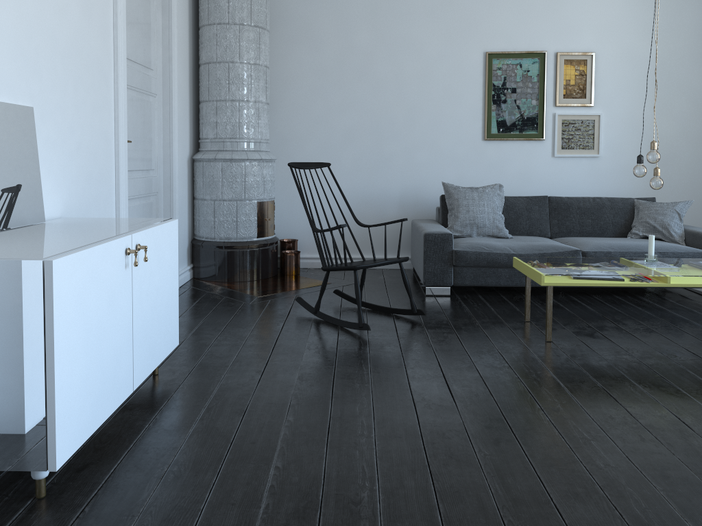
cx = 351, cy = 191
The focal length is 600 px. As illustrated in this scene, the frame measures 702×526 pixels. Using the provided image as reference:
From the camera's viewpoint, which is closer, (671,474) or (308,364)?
(671,474)

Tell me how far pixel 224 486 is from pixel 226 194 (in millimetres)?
3290

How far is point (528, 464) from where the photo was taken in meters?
2.03

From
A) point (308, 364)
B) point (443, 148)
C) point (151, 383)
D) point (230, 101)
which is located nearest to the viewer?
point (151, 383)

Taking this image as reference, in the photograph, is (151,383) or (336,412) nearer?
(336,412)

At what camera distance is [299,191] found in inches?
158

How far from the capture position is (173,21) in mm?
4556

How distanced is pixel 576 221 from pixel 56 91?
4.16 meters

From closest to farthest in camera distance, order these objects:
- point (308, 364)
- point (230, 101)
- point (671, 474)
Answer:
point (671, 474), point (308, 364), point (230, 101)

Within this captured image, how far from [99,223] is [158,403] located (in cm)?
467

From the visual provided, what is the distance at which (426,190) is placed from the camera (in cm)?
565

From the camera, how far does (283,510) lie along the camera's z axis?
69.0 inches

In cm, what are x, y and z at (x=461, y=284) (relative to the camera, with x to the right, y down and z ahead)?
(83, 70, 453)

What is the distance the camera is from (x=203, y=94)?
5103mm

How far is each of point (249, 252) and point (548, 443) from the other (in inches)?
129

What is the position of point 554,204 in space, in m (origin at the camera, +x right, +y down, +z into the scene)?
(1.78, 0.12, 5.27)

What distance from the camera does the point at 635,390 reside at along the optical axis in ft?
8.84

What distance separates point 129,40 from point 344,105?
7.24 feet

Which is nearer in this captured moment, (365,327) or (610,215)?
(365,327)

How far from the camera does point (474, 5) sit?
18.3 ft

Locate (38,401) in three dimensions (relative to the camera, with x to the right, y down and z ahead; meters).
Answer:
(-0.89, 0.60, 1.72)

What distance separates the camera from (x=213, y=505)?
69.9 inches

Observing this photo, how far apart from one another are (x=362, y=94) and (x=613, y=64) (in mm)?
2334
